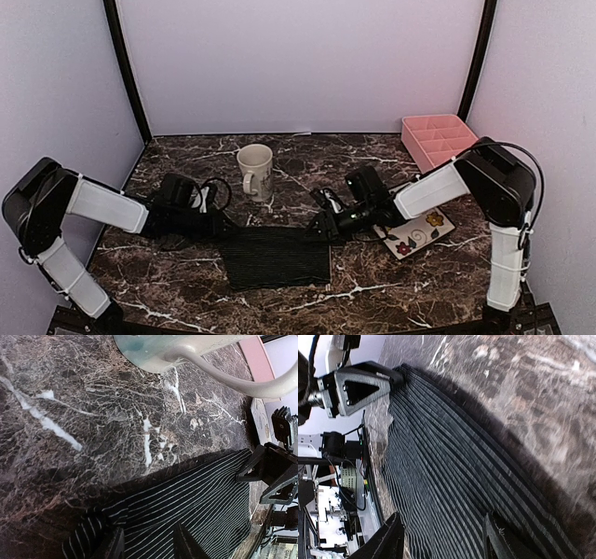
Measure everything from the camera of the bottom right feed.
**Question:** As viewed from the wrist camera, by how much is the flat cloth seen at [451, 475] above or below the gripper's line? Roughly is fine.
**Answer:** Jog 16 mm up.

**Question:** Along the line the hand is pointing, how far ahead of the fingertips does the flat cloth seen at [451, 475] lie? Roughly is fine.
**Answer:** 37 mm more.

